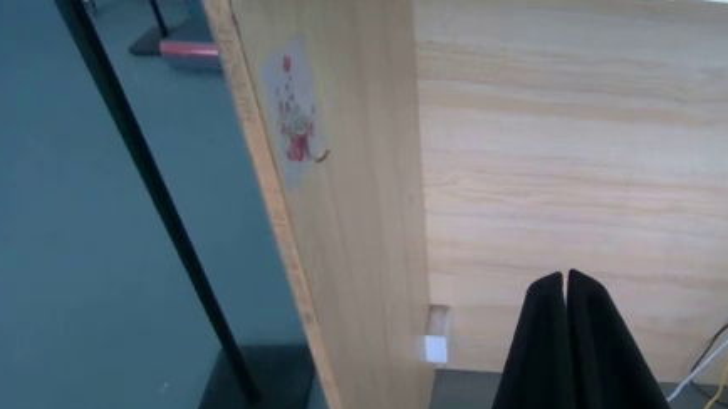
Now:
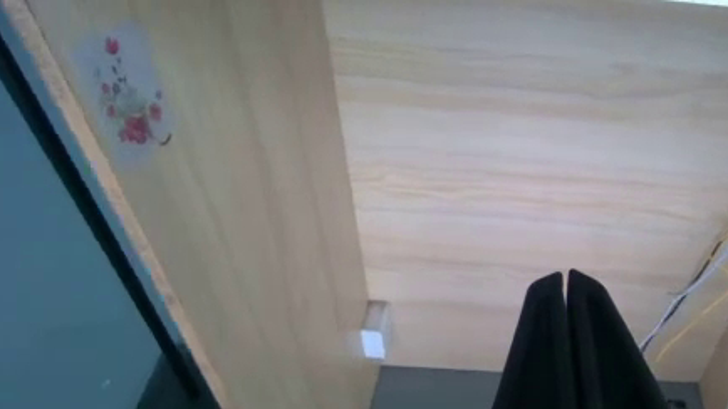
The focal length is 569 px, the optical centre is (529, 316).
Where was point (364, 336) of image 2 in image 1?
[428, 340]
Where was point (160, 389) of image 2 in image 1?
[219, 393]
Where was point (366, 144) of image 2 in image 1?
[443, 149]
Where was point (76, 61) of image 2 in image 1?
[264, 81]
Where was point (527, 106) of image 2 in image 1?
[612, 110]
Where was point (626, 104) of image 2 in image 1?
[713, 109]
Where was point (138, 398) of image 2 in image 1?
[197, 401]
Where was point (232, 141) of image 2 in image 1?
[354, 153]
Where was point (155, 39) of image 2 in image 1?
[312, 53]
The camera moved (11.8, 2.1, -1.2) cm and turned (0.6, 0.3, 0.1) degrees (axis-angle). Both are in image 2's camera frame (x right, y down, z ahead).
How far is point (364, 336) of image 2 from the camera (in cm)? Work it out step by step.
In image 1: (428, 340)
Lens distortion: small
With the camera's turn undone = (428, 340) rotated by (-0.6, -0.3, -0.1) degrees = (425, 346)
Parallax in x = 425 − 364 = 61 px
Pixels from centre = 425 − 529 = -104 px
Depth = (focal length × move right − pixels from centre × move ahead) / parallax = (569 × 11.8 − (-104) × (-1.2)) / 61 = (6714.2 − 124.8) / 61 = 6589.4 / 61 = 108.0 cm
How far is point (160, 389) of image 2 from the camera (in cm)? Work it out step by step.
In image 1: (219, 393)
Lens distortion: small
With the camera's turn undone = (219, 393) rotated by (-0.6, -0.3, -0.1) degrees = (215, 400)
Parallax in x = 215 − 160 = 55 px
Pixels from centre = 215 − 529 = -314 px
Depth = (focal length × move right − pixels from centre × move ahead) / parallax = (569 × 11.8 − (-314) × (-1.2)) / 55 = (6714.2 − 376.8) / 55 = 6337.4 / 55 = 115.2 cm
